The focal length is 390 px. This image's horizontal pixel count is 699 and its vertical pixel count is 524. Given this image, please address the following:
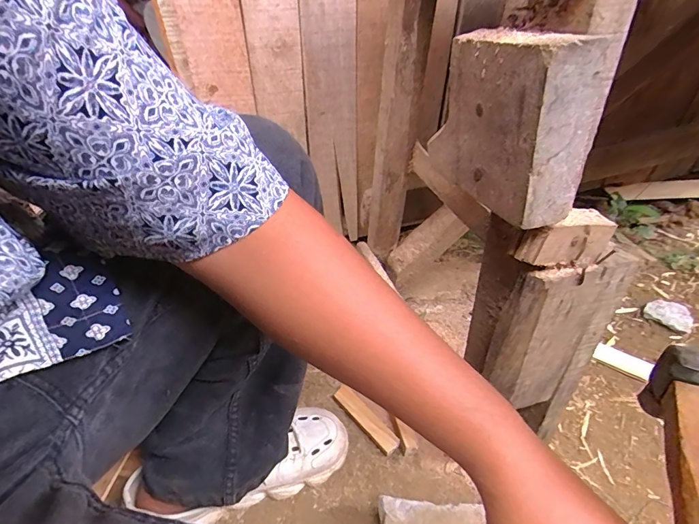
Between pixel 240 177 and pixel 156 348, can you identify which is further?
pixel 156 348

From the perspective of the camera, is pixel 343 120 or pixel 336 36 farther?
pixel 343 120

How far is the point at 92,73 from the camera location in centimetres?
18.0

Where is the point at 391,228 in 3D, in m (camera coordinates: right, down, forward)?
(0.075, -0.061, 0.698)

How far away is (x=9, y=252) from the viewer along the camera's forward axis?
21.3cm

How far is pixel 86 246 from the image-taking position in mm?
272

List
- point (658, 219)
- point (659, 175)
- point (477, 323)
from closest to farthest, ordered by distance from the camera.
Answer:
1. point (477, 323)
2. point (658, 219)
3. point (659, 175)

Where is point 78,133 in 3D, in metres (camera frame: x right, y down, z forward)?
(-0.130, -0.061, 0.186)

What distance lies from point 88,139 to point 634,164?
1264 millimetres

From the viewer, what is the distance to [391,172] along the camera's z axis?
2.050ft

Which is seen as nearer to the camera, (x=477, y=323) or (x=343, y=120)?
(x=477, y=323)

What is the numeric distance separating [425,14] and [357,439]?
584 mm

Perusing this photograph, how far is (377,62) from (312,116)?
147 mm

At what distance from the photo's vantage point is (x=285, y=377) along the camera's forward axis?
433 millimetres

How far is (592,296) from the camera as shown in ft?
1.19

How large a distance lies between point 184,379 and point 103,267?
0.14 meters

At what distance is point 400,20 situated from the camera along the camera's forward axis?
1.529 feet

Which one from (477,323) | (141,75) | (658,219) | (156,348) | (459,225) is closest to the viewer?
(141,75)

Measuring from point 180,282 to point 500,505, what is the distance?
0.30 metres

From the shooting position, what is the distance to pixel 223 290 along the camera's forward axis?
10.19 inches

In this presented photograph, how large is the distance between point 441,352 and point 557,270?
0.15 metres

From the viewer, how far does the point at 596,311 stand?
15.01 inches

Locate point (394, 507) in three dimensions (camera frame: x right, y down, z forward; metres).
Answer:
(0.052, 0.286, 0.453)
